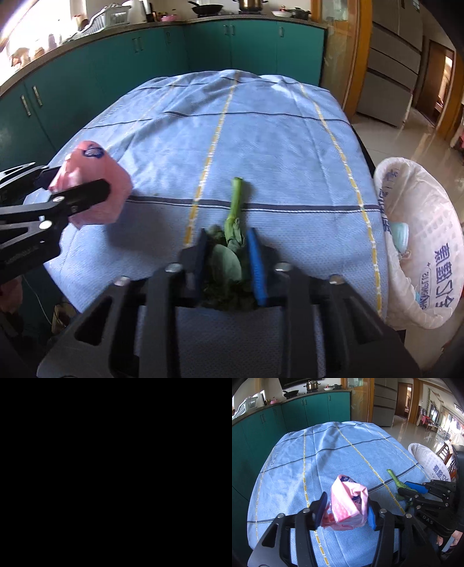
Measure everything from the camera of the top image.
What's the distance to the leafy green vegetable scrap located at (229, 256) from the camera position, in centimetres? 10.2 centimetres
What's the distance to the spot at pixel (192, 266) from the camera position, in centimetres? 7.8 centimetres
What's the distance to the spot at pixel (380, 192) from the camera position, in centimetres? 15.5 centimetres
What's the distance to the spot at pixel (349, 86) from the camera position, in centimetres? 79.3 centimetres
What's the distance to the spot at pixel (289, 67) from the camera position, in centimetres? 129.3 centimetres
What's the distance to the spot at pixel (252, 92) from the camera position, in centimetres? 31.4 centimetres
